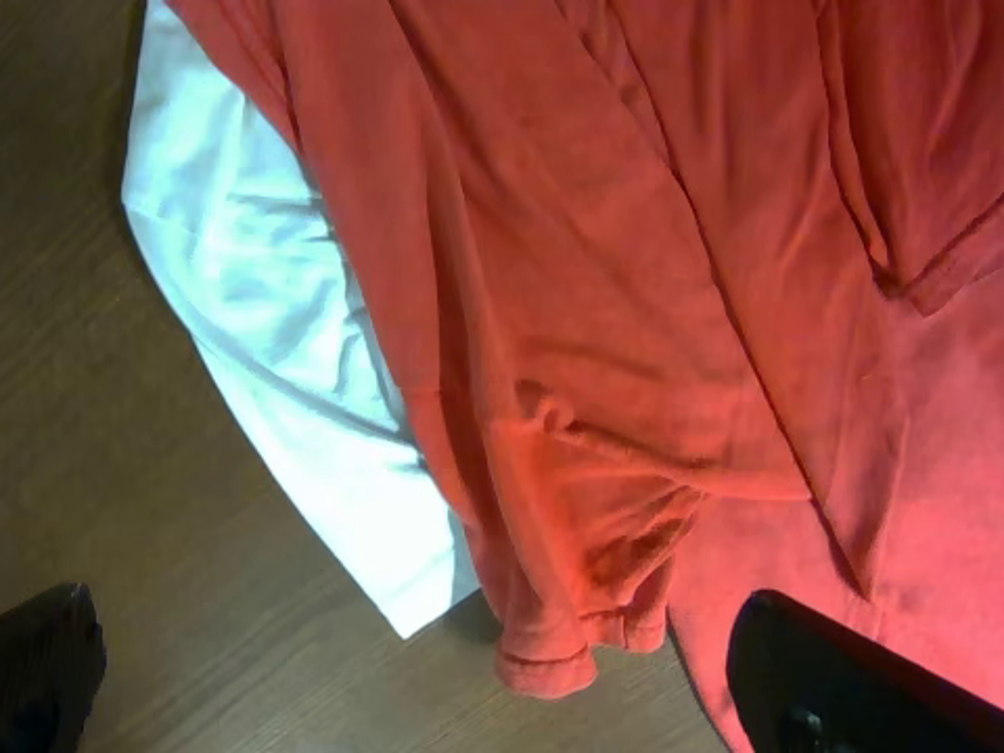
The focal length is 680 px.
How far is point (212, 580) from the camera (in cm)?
30.3
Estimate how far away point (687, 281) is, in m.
0.259
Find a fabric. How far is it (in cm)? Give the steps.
Pixel: (237, 241)
Opposite edges: (138, 66), (449, 606)
Apparent size = sqrt((449 - 138)^2 + (606 - 66)^2) = 623 px
Real size ≈ 25.1 cm
Distance from the camera = focal length * real size / apparent size = 680 * 25.1 / 623 = 27.4 cm
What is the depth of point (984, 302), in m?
0.260
